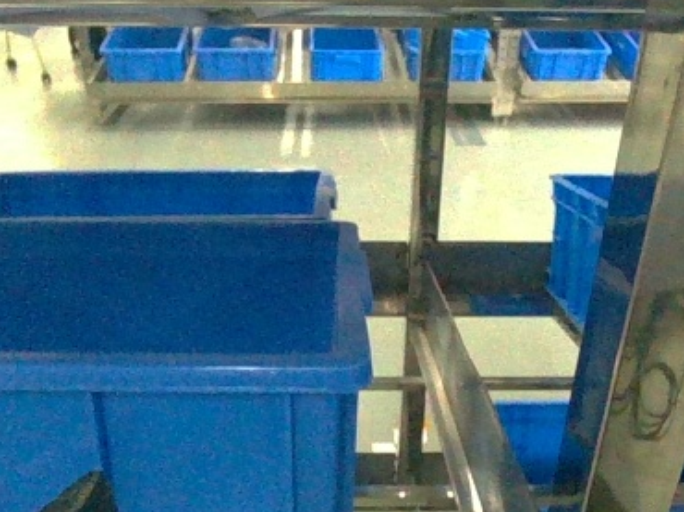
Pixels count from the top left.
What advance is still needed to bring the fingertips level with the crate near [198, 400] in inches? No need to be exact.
9

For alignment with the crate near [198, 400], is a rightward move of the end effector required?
No.

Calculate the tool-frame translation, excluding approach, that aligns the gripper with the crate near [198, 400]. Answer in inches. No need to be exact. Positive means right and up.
(-3, -6)

